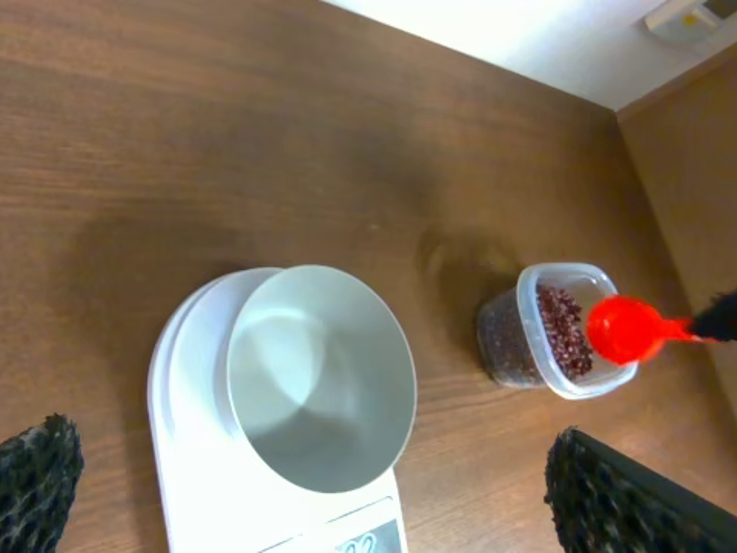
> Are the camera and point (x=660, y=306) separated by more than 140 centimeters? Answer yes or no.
no
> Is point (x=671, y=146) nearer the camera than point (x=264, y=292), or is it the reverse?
point (x=264, y=292)
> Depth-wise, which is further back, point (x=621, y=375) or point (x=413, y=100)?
point (x=413, y=100)
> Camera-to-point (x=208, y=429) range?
25.8 centimeters
